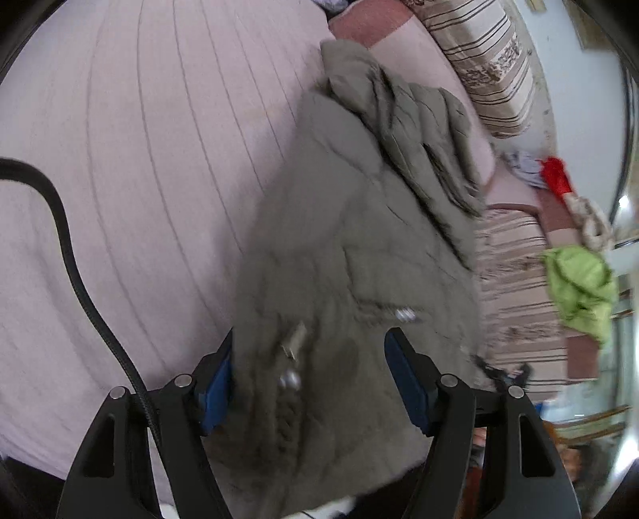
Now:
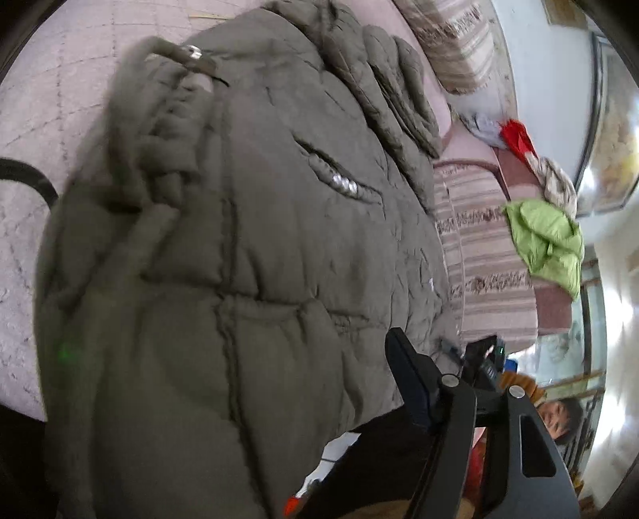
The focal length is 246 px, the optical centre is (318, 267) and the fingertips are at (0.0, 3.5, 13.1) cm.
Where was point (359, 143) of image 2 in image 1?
[414, 257]
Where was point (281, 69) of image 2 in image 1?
[354, 214]
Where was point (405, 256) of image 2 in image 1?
[445, 340]
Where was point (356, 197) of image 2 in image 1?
[408, 321]
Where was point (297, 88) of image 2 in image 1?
[367, 230]
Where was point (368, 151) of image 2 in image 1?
[422, 257]
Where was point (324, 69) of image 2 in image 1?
[383, 167]
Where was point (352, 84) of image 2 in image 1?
[409, 179]
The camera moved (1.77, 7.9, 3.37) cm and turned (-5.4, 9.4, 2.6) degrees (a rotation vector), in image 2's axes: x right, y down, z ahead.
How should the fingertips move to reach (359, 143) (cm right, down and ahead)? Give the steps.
In image 1: (414, 257)
Lens distortion: too large to triangulate
Depth by eye ≈ 20.5 cm
Right of the camera ≈ 3.8 cm
Down from the camera ≈ -11.4 cm
Offset = (right, down, depth) − fingertips = (3.8, -11.4, 20.5) − (0.0, 3.5, 13.1) = (3.8, -14.9, 7.4) cm
Between the fingers? no
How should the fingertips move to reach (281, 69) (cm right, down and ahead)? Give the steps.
In image 1: (354, 214)
Lens distortion: too large to triangulate
Depth by eye ≈ 12.3 cm
Right of the camera ≈ -2.5 cm
Down from the camera ≈ -13.2 cm
Offset = (right, down, depth) − fingertips = (-2.5, -13.2, 12.3) − (0.0, 3.5, 13.1) = (-2.5, -16.7, -0.8) cm
Between the fingers? no
